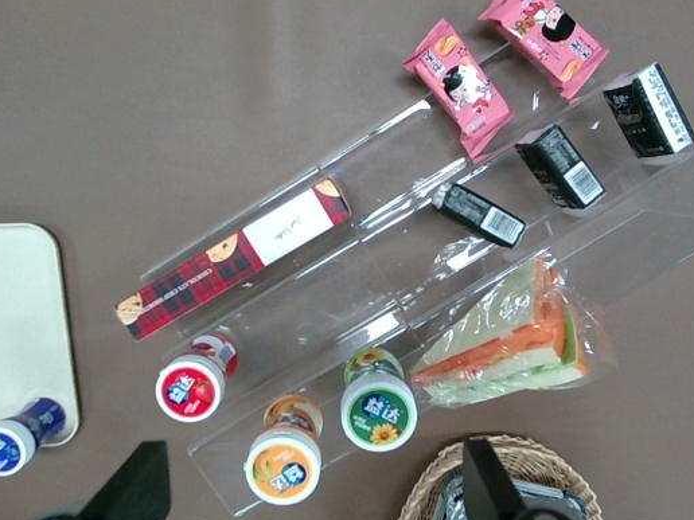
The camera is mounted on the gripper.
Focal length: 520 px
Which one is more in the foreground, the point at (167, 241) or the point at (507, 380)? Use a full sentence.
Of the two, the point at (167, 241) and the point at (507, 380), the one nearest the camera is the point at (507, 380).

Estimate the distance from the camera to the point at (16, 284). Use a full sentence.
The point at (16, 284) is at a depth of 23.3 inches.

Could you check which is nearer to the camera, the point at (580, 339) or the point at (525, 512)? Use a full sentence.
Of the two, the point at (580, 339) and the point at (525, 512), the one nearest the camera is the point at (525, 512).

How much distance separates the camera from the point at (644, 375)? Use a full sentence.
The distance between the lens and the point at (644, 375) is 23.9 inches.

Quick sanity check: the point at (240, 192) more than 9 inches out from the camera? (Y/N)
Y.

